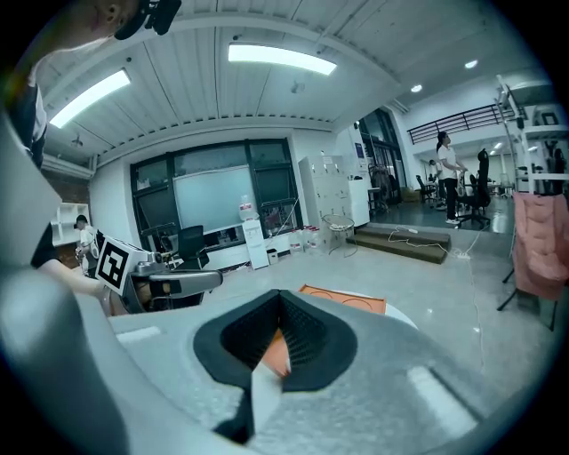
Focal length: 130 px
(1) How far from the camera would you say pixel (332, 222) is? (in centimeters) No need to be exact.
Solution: 255 cm
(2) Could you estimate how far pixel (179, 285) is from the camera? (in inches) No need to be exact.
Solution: 6 in
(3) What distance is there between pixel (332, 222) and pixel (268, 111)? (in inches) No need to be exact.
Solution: 102 in
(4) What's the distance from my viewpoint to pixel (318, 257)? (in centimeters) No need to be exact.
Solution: 237 cm
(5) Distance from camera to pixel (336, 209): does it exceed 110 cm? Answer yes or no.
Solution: yes
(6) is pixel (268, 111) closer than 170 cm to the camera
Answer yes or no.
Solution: no
